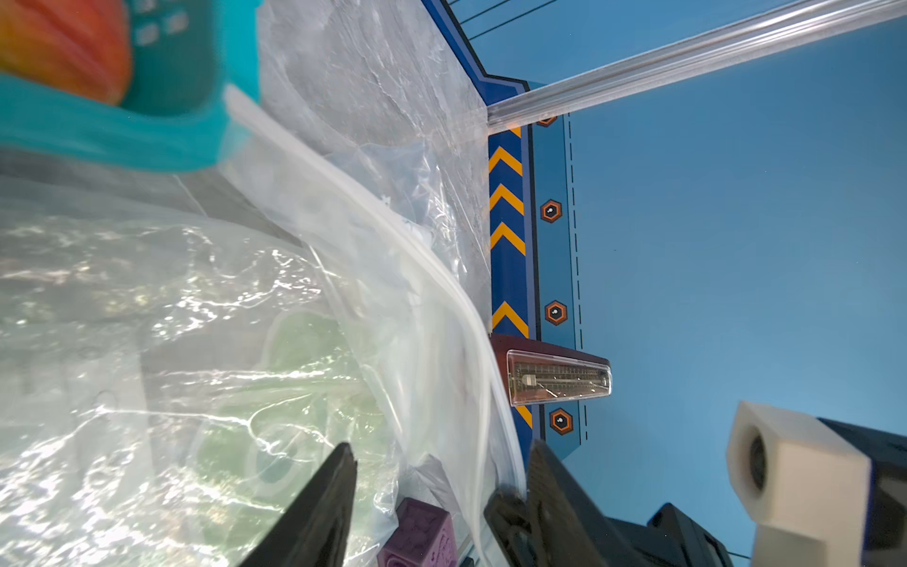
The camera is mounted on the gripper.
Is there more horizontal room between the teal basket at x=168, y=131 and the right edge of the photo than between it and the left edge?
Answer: Yes
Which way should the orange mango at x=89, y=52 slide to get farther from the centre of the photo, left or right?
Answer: Left
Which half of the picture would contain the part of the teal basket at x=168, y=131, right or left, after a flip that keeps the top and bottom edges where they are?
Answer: Right
